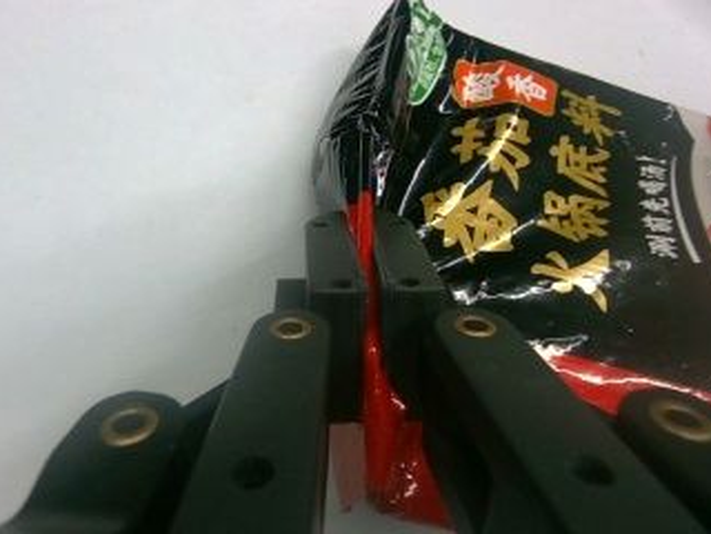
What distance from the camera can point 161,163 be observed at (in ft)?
0.45

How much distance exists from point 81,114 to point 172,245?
0.06 m

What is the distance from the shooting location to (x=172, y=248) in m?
0.12

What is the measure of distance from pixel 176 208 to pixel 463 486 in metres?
0.10

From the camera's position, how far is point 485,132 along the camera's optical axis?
131 millimetres

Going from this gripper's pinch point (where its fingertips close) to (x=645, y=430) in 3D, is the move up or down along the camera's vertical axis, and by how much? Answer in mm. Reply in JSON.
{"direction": "down", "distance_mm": 17}

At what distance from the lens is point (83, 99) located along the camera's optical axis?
14.2cm

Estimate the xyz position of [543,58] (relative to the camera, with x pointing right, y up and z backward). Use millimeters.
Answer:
(76, 85, -201)

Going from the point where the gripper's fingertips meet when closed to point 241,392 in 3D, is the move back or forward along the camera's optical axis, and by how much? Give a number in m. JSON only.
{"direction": "back", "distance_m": 0.051}

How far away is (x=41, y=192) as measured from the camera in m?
0.12

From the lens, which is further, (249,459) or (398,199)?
(398,199)

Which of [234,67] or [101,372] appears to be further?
[234,67]

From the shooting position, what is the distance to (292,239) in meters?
0.13

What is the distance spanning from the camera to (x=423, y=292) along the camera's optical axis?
8.0cm

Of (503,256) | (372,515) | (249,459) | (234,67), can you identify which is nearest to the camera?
(249,459)

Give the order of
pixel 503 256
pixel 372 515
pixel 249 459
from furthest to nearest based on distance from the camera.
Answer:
pixel 503 256 → pixel 372 515 → pixel 249 459

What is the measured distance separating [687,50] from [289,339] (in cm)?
24.7

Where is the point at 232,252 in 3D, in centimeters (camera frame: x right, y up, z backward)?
(-3.3, 0.4, -12.6)

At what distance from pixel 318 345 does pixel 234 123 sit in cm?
10.3

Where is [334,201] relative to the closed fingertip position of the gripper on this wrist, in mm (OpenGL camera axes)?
(-8, 18, -4)

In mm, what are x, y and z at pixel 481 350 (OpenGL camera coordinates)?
(18, -12, -70)

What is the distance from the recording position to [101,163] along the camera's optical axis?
0.13 meters

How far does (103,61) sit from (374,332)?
0.13 m

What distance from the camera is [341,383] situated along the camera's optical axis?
0.08 m

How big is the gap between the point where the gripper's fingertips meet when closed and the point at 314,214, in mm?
35

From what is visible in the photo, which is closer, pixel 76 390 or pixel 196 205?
pixel 76 390
